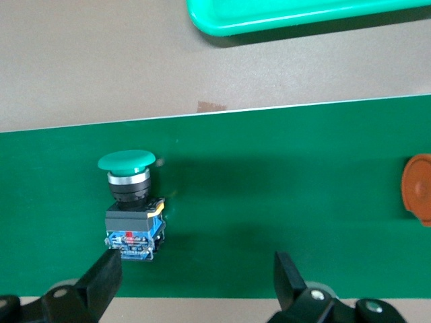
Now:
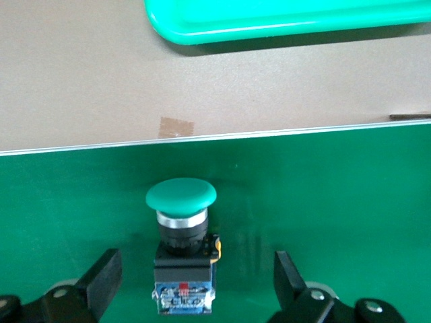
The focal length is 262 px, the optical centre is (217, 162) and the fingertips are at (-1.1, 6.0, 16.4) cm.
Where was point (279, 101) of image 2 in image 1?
[304, 84]
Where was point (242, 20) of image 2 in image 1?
[270, 13]
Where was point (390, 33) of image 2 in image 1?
[414, 16]
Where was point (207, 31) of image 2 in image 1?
[239, 23]
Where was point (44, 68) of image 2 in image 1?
[105, 62]
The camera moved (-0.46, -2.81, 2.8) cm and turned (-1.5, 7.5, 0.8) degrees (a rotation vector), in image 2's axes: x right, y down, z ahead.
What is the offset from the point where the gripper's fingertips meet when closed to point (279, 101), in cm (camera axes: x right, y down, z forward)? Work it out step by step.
Same point in image 1: (304, 84)
Lens distortion: small
Corrected for the turn = (304, 84) rotated by (1.5, -7.5, -0.8) degrees = (267, 78)
Shift in y = 78 - 101 = -23 px
Pixels from centre = 78 - 162 = -84 px
Depth = (focal length × move down - pixels from centre × move ahead) / shift = (262 × (-2.81) - (-84) × 2.8) / (-23) = (-736.22 - (-235.2)) / (-23) = -501.02 / (-23) = 21.8 cm
Right of the camera = (x - centre x) × depth / focal length = (279 - 217) × 21.8 / 262 = 5.2 cm
Down from the camera = (y - centre y) × depth / focal length = (101 - 162) × 21.8 / 262 = -5.1 cm
From the fingertips = (right, down, depth) - fingertips = (5.2, -5.1, 21.8) - (-1.1, 6.0, 16.4) = (6.3, -11.1, 5.4) cm
Would closing now pinch that exact spot? no
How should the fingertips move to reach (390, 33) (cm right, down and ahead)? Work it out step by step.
Same point in image 1: (414, 16)
Lens distortion: small
Corrected for the turn = (414, 16) rotated by (1.5, -7.5, -0.8) degrees = (365, 17)
Shift in x = 365 - 390 = -25 px
Pixels from centre = 365 - 217 = 148 px
Depth = (focal length × move right - pixels from centre × move ahead) / shift = (262 × (-0.46) - 148 × 2.8) / (-25) = (-120.52 - 414.4) / (-25) = -534.92 / (-25) = 21.4 cm
Right of the camera ≈ 14.4 cm
Down from the camera ≈ -10.7 cm
From the fingertips = (right, down, depth) - fingertips = (14.4, -10.7, 21.4) - (-1.1, 6.0, 16.4) = (15.5, -16.7, 5.0) cm
Would closing now pinch that exact spot? no
